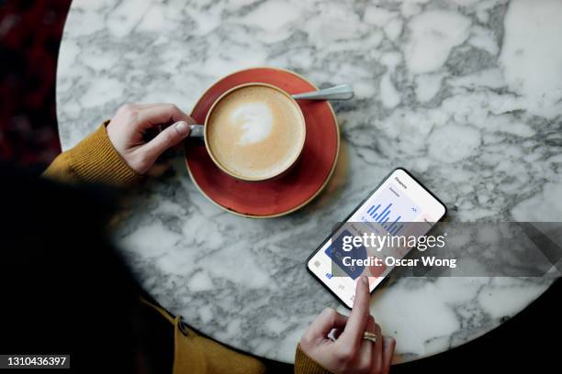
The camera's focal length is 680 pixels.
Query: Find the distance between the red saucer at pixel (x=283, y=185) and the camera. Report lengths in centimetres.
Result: 67.7
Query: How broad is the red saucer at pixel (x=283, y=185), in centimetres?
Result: 15.2
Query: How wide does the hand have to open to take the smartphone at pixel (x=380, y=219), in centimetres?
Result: 6.8
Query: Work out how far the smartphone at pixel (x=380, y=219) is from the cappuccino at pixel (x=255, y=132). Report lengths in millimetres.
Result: 153
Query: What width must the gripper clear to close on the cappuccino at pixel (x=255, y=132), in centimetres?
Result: 9.6
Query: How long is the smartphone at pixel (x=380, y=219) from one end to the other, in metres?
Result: 0.140
